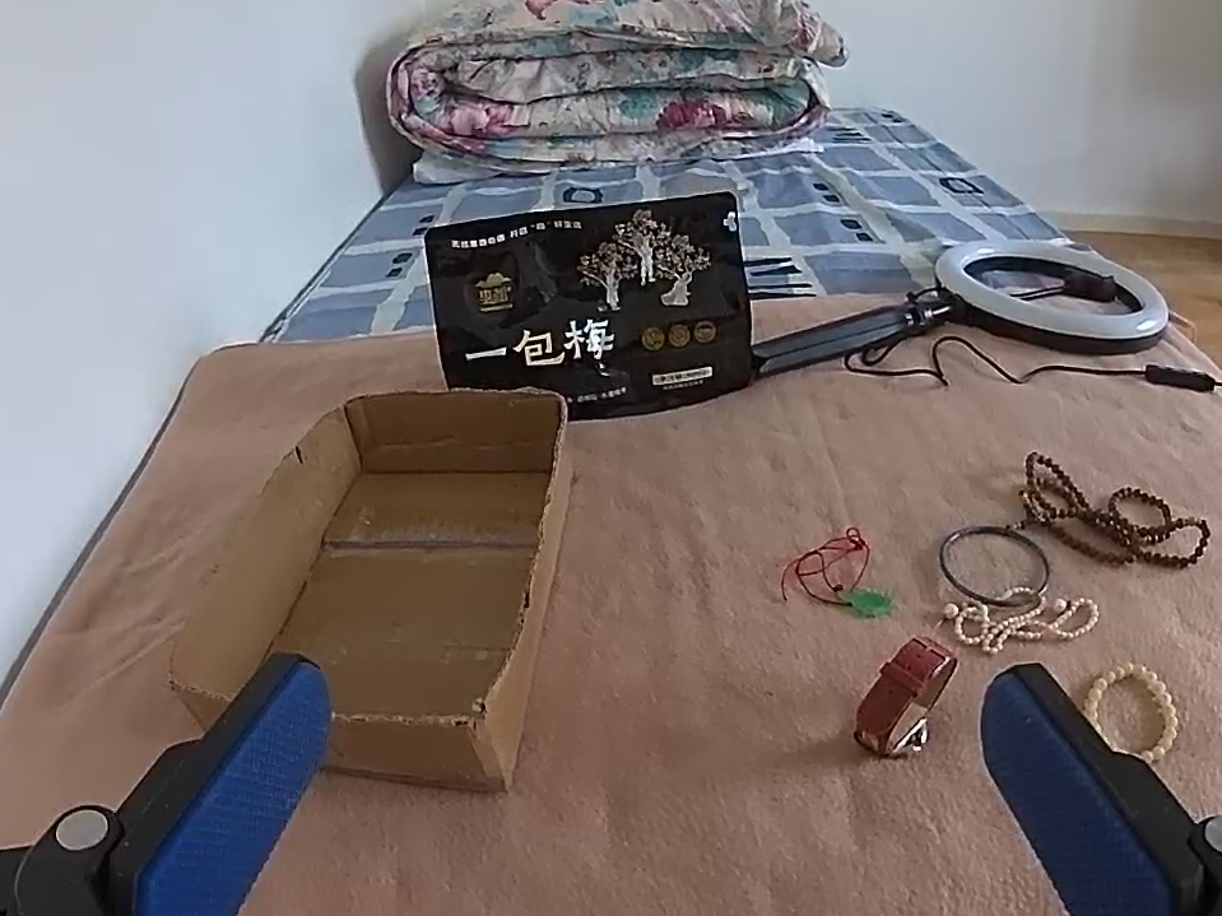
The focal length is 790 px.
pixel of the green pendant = <836, 573>
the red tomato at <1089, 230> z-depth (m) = not visible
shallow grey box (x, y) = not in this picture
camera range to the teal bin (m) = not in view
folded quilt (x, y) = <609, 56>
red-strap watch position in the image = <900, 696>
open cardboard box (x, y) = <391, 579>
